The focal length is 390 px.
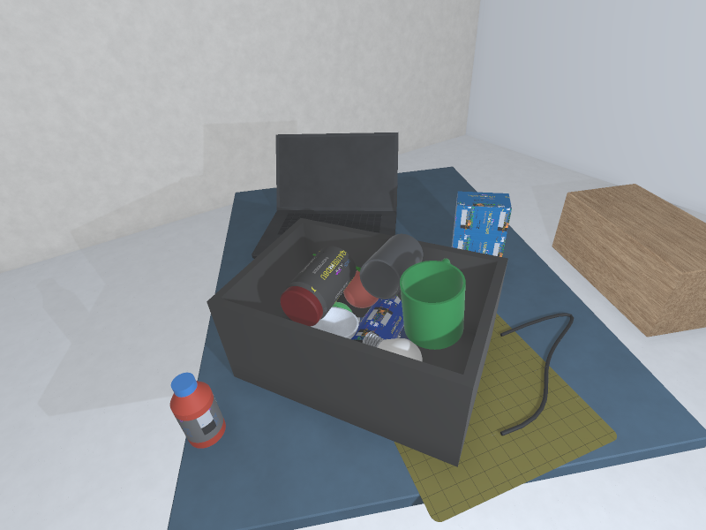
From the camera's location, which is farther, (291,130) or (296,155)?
(291,130)

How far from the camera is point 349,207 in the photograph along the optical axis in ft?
3.597

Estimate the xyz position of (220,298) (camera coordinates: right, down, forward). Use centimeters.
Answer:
(-19.4, 4.8, 57.3)

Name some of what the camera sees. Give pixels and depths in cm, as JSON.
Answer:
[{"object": "bottle", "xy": [197, 411], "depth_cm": 52.4}, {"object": "box", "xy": [481, 222], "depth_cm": 76.4}, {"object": "laptop", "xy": [335, 182], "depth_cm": 109.3}, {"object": "jar", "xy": [318, 286], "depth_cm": 56.8}]

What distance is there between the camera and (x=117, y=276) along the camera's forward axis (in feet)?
7.138

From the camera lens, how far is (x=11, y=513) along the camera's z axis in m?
1.195

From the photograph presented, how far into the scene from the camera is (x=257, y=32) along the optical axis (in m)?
2.372

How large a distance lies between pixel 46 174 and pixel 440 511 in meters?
2.584

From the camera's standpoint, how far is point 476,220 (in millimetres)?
764

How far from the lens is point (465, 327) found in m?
0.709

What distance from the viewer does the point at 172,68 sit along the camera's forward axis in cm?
223.2

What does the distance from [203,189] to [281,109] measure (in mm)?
756

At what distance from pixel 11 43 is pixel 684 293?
10.181ft

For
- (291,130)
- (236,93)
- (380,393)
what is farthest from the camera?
(291,130)

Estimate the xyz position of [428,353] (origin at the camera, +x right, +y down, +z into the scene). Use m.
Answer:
(0.131, 0.154, 0.680)

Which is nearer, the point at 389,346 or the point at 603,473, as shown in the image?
the point at 389,346

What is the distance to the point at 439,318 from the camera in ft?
1.627

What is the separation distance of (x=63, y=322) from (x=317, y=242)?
1.772 metres
